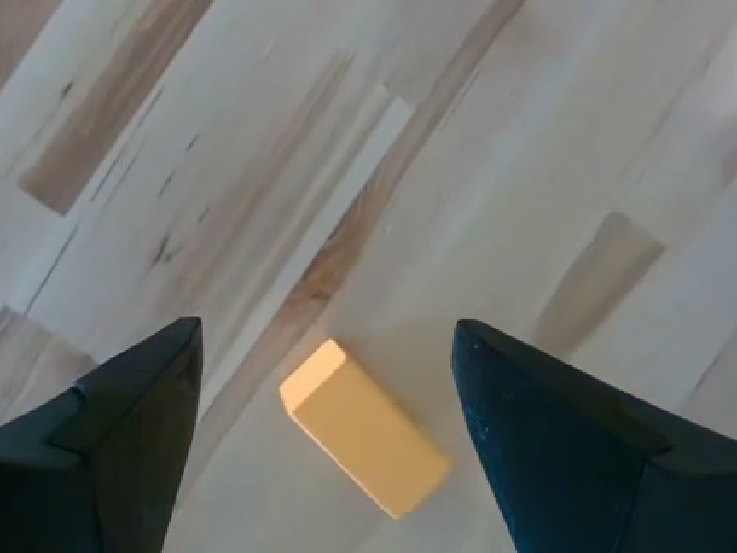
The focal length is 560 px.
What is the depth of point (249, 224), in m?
0.214
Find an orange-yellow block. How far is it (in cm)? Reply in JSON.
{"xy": [364, 427], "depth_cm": 19.5}
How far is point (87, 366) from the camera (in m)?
0.212
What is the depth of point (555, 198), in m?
0.227
